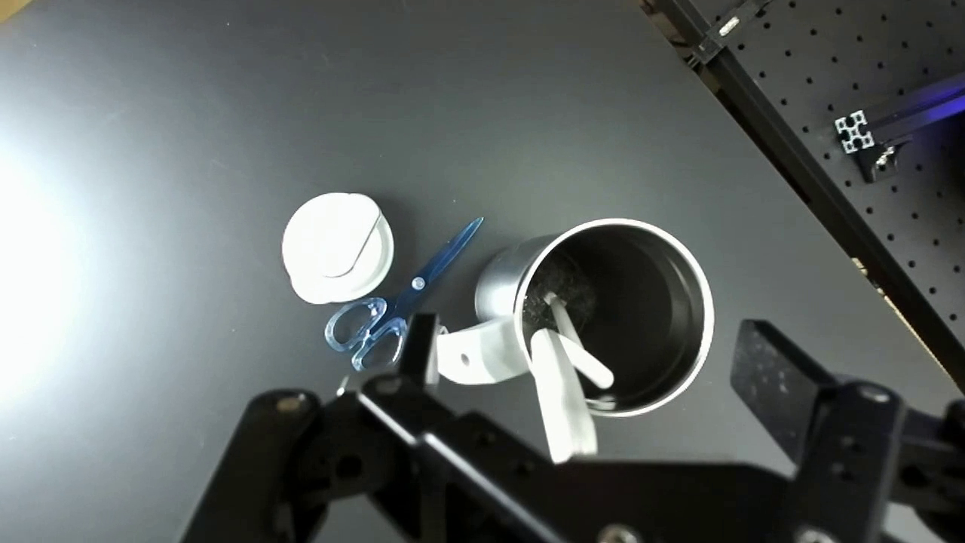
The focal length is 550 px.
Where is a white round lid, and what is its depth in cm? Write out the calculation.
Position in the image: (336, 240)
Edges: (284, 262), (391, 232)
Size in pixels = sqrt((391 - 284)^2 + (262 - 232)^2) = 111 px
True size ≈ 8.8 cm
Depth = focal length * true size / size in pixels = 550 * 8.8 / 111 = 43.6 cm
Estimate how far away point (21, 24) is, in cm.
44.7
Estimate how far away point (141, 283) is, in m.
0.448
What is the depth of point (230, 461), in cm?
9.2
